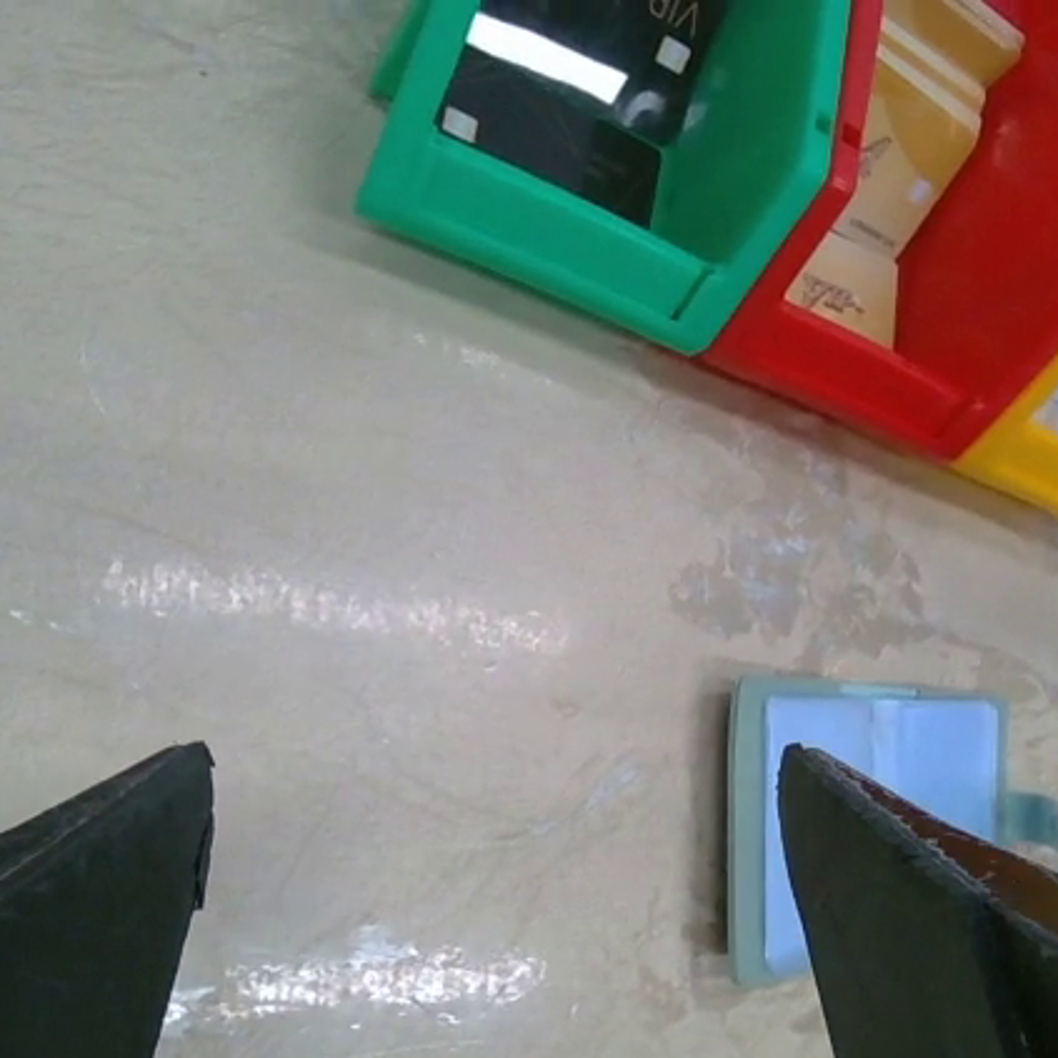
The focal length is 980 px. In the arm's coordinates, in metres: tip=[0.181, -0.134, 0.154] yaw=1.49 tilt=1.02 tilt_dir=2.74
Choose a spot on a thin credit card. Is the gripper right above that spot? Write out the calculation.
Thin credit card: at (526, 123)
Spot straight below the gripper: (279, 739)
Error right in the image ≈ 0.073 m
Error up in the image ≈ 0.202 m
Image right, in the arm's axes = (cos(yaw), sin(yaw)) = (cos(1.49), sin(1.49)) = (0.081, 0.997)
Image up, in the arm's axes = (-sin(yaw), cos(yaw)) = (-0.997, 0.081)
Move = error right * image right + error up * image up = 0.073 * (0.081, 0.997) + 0.202 * (-0.997, 0.081) = (-0.195, 0.089) m
Goal = tip + move = (0.181, -0.134) + (-0.195, 0.089) = (-0.014, -0.045) m
Distance to move = sqrt((-0.195)^2 + 0.089^2) = 0.214 m
Lined up (within 0.02 m)? 0.214 >= 0.02, so no
